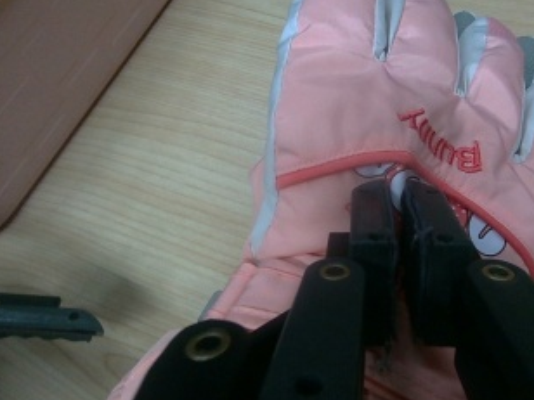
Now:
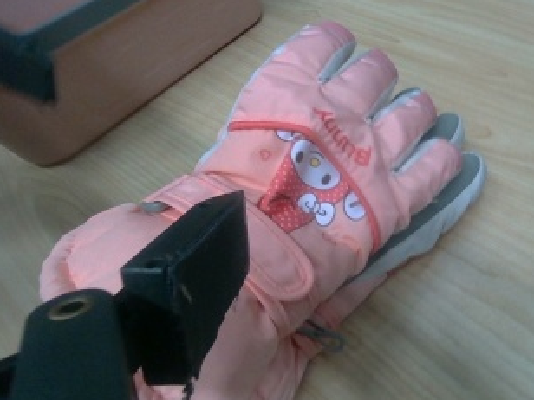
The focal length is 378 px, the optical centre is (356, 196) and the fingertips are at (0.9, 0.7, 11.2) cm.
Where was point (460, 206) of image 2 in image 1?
out of view
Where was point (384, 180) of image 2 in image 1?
[514, 179]
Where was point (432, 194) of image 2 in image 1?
out of view
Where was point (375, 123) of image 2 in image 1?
[468, 93]
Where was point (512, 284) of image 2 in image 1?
out of view
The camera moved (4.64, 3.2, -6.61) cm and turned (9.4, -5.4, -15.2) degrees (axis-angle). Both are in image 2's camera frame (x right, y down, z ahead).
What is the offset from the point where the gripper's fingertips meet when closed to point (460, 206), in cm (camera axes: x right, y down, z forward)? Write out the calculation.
Same point in image 1: out of view, so can't triangulate
Estimated depth ≈ 20.9 cm
Right of the camera = (x - centre x) · depth / focal length = (460 - 356) · 20.9 / 378 = 5.8 cm
Down from the camera = (y - centre y) · depth / focal length = (206 - 196) · 20.9 / 378 = 0.6 cm
From the fingertips = (right, down, depth) - fingertips = (5.8, 0.6, 20.9) - (0.9, 0.7, 11.2) = (4.9, -0.1, 9.7) cm
Would the fingertips close on that exact spot? no
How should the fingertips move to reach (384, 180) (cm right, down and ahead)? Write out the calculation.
Same point in image 1: (514, 179)
Lens distortion: small
Without the rotation = (514, 179) rotated by (-9.4, 5.4, 15.2) degrees = (551, 291)
Shift in x = 551 - 384 = 167 px
Pixels from centre = 551 - 356 = 195 px
Depth = (focal length · move right - pixels from centre · move ahead) / shift = (378 · 4.64 - 195 · (-6.61)) / 167 = (1753.92 - (-1288.95)) / 167 = 3042.87 / 167 = 18.2 cm
Right of the camera = (x - centre x) · depth / focal length = (384 - 356) · 18.2 / 378 = 1.3 cm
Down from the camera = (y - centre y) · depth / focal length = (180 - 196) · 18.2 / 378 = -0.8 cm
From the fingertips = (right, down, depth) - fingertips = (1.3, -0.8, 18.2) - (0.9, 0.7, 11.2) = (0.4, -1.5, 7.0) cm
Would the fingertips close on that exact spot? no
